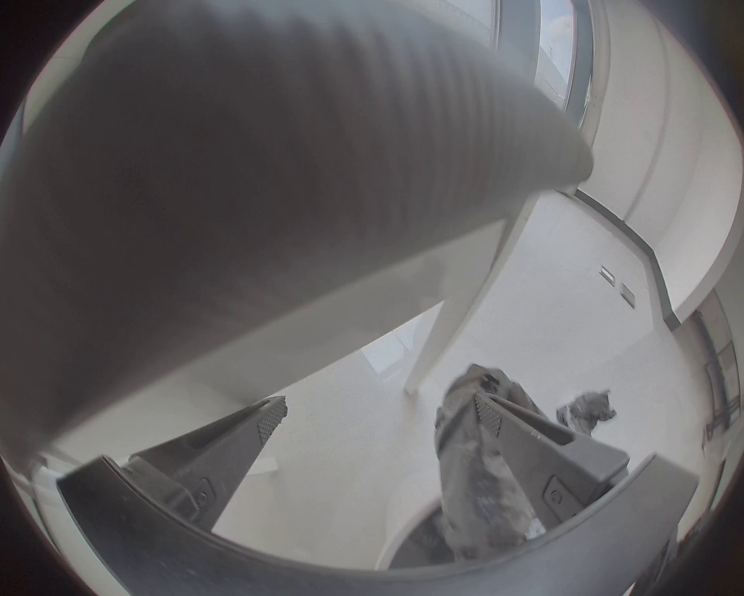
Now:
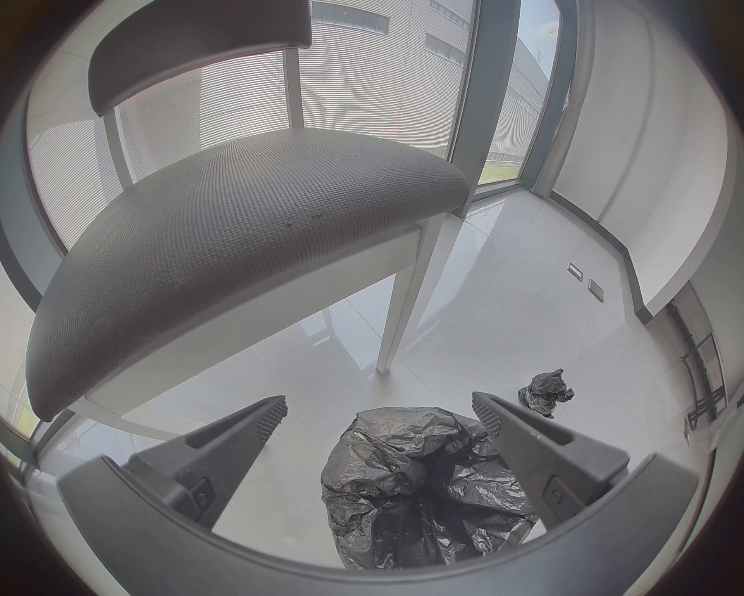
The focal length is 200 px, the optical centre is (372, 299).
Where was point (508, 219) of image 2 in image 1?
[537, 218]
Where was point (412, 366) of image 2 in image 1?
[445, 385]
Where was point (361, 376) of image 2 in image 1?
[386, 394]
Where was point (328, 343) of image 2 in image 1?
[352, 359]
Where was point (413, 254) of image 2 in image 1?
[493, 264]
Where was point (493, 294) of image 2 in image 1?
[530, 301]
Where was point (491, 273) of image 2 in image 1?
[526, 278]
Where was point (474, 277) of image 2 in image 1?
[508, 281]
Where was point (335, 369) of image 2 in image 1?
[358, 389]
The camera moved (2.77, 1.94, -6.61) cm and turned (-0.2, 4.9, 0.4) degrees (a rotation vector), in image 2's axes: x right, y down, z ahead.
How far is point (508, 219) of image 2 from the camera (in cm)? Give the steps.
Match in image 1: (537, 218)
Lens distortion: too large to triangulate
Depth ≈ 106.5 cm
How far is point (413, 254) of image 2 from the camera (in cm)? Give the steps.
Match in image 1: (493, 264)
Lens distortion: too large to triangulate
Depth ≈ 18.7 cm
